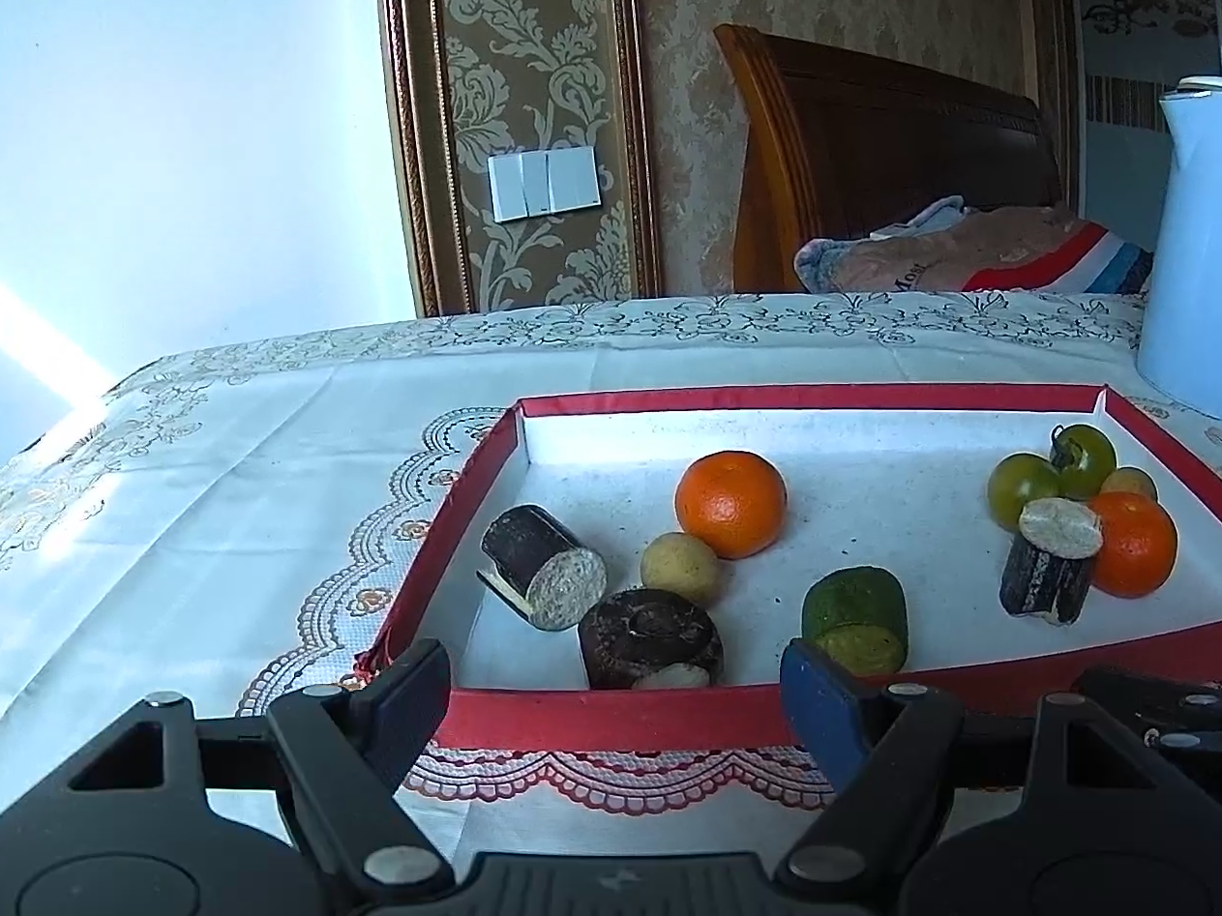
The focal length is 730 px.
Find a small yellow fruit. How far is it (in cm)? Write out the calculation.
Pixel: (680, 566)
Edge pixels: (643, 552), (720, 579)
Span in pixels = sqrt((720 - 643)**2 + (579 - 552)**2) = 82 px
Physical span ~ 2.8 cm
Distance = focal length * physical span / span in pixels = 730 * 2.8 / 82 = 24.9 cm
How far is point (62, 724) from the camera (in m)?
0.201
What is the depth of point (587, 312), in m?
0.617
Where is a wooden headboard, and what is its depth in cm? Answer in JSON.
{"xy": [857, 142], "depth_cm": 127.3}
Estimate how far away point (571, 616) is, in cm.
24.2
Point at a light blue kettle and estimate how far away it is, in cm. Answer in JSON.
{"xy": [1207, 273], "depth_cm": 34.5}
